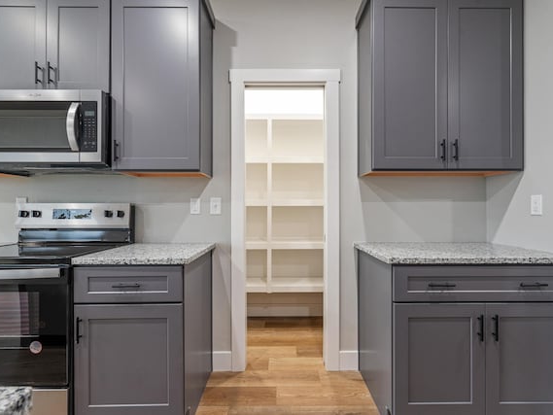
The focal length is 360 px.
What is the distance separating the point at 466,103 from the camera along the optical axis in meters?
2.10

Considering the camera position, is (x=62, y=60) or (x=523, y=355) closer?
(x=523, y=355)

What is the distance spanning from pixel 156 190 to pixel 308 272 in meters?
1.88

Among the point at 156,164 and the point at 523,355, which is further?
the point at 156,164

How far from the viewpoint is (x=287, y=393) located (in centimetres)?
221

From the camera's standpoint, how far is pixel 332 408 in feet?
6.71

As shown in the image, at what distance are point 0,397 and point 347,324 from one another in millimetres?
2322

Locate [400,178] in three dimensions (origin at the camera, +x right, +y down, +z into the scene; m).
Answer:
(0.87, -0.20, 2.48)

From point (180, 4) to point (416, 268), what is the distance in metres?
2.00

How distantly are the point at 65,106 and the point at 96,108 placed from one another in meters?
0.17

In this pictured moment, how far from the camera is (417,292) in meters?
1.73

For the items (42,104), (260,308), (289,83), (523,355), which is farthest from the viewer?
(260,308)

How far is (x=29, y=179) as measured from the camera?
8.19 ft

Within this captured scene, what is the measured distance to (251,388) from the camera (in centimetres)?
228

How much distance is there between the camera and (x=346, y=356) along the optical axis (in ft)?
8.25

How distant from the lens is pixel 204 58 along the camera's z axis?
7.45 ft

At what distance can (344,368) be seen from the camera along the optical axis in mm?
2510

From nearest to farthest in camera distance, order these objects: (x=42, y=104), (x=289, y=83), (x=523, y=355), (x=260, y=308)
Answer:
(x=523, y=355)
(x=42, y=104)
(x=289, y=83)
(x=260, y=308)

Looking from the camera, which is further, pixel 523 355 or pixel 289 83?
pixel 289 83

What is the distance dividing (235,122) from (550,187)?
1.92 metres

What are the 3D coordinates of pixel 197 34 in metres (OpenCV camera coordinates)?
(-0.47, -1.03, 2.13)

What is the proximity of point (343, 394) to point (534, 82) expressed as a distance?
7.10 feet

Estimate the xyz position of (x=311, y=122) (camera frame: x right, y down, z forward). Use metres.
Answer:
(0.36, -0.87, 3.68)
